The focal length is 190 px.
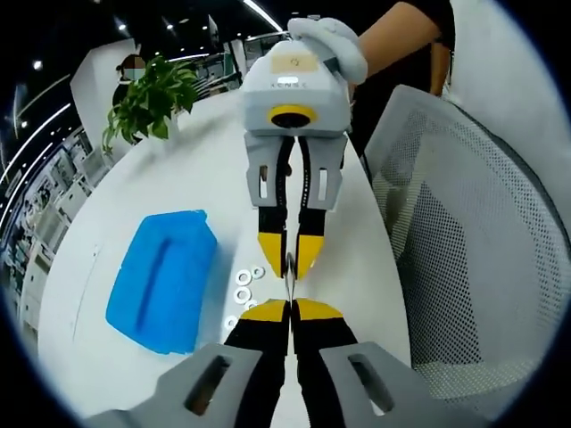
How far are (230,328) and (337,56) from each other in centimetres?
23.7

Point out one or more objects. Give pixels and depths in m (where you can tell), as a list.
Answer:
- thin metal strip (291, 287): 0.184 m
- mesh chair (463, 251)

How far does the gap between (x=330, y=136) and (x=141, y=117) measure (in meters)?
0.59

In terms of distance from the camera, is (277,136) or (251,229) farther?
(251,229)

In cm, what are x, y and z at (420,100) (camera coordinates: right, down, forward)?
(19.2, -16.7, 18.7)

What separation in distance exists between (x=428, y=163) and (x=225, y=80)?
6.529 feet

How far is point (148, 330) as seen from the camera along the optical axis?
15.0 centimetres

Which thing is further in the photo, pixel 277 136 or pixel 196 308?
pixel 196 308

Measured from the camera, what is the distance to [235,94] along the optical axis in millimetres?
1108

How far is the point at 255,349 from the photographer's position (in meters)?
0.06

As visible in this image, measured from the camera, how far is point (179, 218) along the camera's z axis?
216 mm

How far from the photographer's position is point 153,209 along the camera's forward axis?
31.9 centimetres

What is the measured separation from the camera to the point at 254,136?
14.1 centimetres

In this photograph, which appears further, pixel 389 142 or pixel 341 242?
pixel 389 142

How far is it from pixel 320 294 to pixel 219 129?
604mm

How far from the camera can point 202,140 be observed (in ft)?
1.73

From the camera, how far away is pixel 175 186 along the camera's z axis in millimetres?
360

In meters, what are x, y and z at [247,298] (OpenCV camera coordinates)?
(-0.044, 0.088, 0.180)
